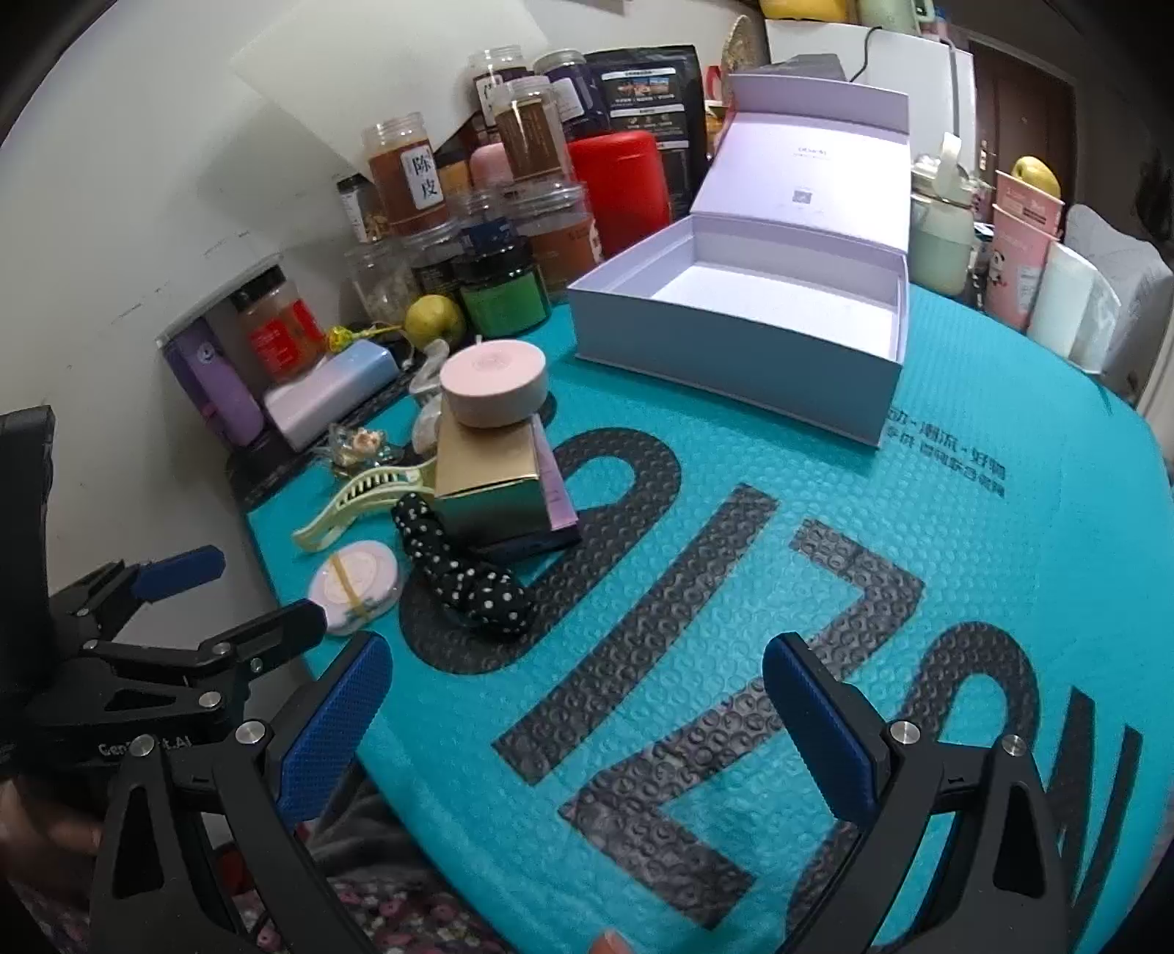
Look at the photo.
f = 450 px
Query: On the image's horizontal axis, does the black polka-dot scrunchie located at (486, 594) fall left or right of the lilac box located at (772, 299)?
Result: left
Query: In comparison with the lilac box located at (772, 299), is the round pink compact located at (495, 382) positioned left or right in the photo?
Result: left
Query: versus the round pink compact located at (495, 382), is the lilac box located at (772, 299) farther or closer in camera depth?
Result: farther
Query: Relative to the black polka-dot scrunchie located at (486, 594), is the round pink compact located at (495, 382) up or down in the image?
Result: up
